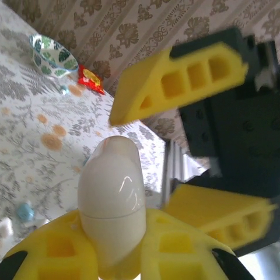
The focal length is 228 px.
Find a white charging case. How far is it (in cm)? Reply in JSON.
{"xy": [112, 198], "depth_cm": 6.3}
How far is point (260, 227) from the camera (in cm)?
11.5
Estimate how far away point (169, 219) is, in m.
0.078
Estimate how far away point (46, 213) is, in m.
0.309
